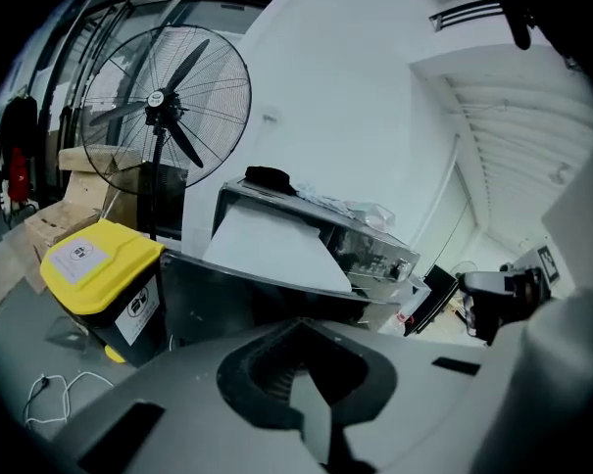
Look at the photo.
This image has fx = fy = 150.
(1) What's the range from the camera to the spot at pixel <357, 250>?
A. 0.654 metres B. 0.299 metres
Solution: B
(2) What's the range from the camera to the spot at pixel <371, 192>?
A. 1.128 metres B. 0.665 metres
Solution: A
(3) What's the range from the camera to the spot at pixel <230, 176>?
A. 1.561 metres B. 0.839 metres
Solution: B
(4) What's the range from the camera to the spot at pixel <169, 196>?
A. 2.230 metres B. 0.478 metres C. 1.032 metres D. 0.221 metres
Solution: C
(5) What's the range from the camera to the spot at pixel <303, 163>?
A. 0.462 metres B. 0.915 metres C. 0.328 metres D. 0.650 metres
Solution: B
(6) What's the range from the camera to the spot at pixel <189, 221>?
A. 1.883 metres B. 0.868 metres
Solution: B
